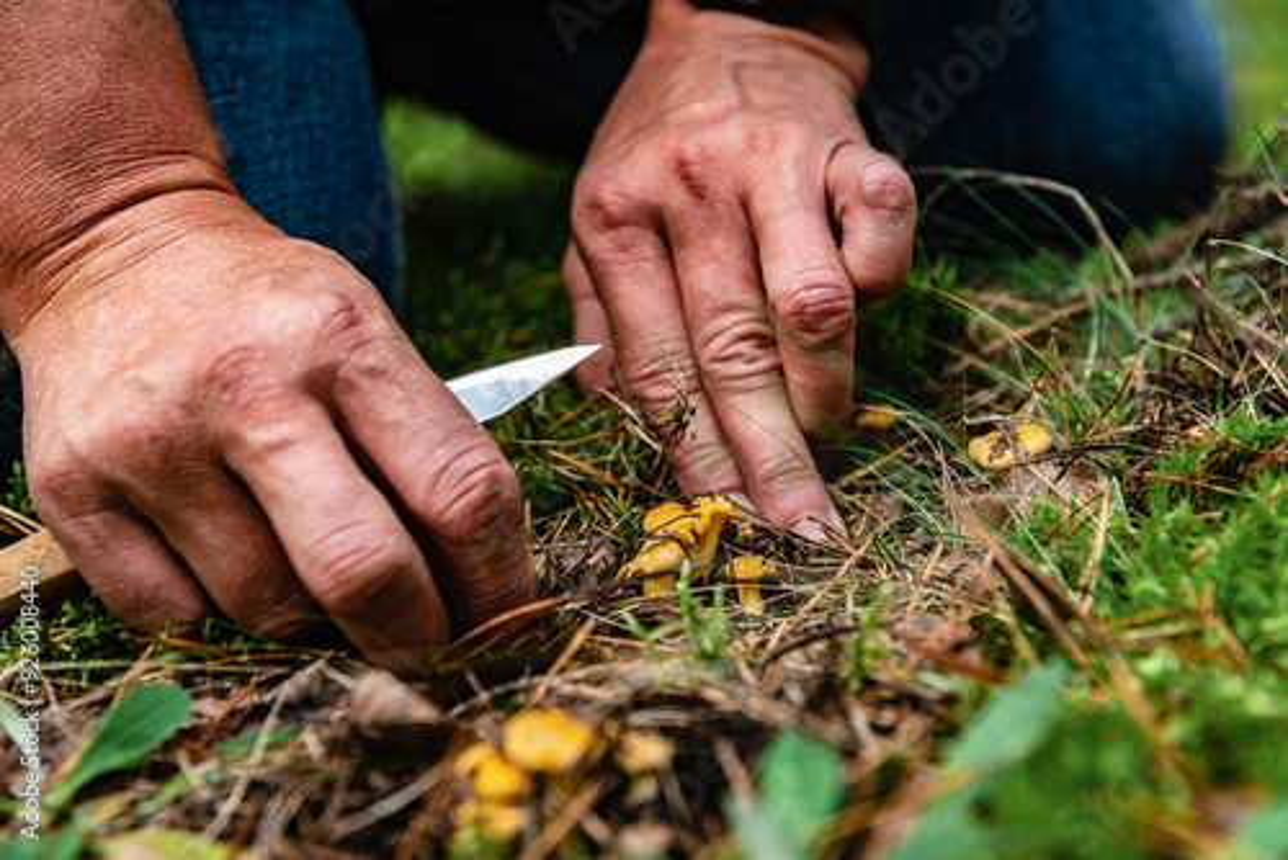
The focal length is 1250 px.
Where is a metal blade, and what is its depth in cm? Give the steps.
Location: (513, 382)
Endpoints: (459, 400), (598, 348)
Span in pixels = √((598 − 459)² + (400 − 348)²) = 148 px
Actual span ≈ 4.4 cm
Distance from the camera = focal length × actual span ÷ span in pixels = 1250 × 4.4 ÷ 148 = 37.2 cm
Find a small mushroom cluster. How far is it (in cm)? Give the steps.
Location: (547, 768)
Endpoints: (457, 807), (663, 737)
Span in pixels = √((663 − 457)² + (807 − 737)²) = 218 px
Actual span ≈ 4.3 cm
Distance from the camera = focal length × actual span ÷ span in pixels = 1250 × 4.3 ÷ 218 = 24.7 cm
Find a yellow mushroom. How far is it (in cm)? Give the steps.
Location: (681, 542)
Endpoints: (627, 578), (727, 500)
Span in pixels = √((727 − 627)² + (578 − 500)²) = 127 px
Actual span ≈ 3.5 cm
Distance from the camera = focal length × actual span ÷ span in pixels = 1250 × 3.5 ÷ 127 = 34.4 cm
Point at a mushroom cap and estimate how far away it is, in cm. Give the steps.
Location: (547, 740)
Endpoints: (501, 742), (596, 740)
Span in pixels = √((596 − 501)² + (742 − 740)²) = 95 px
Actual span ≈ 1.9 cm
Distance from the camera = focal length × actual span ÷ span in pixels = 1250 × 1.9 ÷ 95 = 25.0 cm
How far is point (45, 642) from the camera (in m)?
0.331
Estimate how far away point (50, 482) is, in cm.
31.3
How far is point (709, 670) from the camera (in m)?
0.282
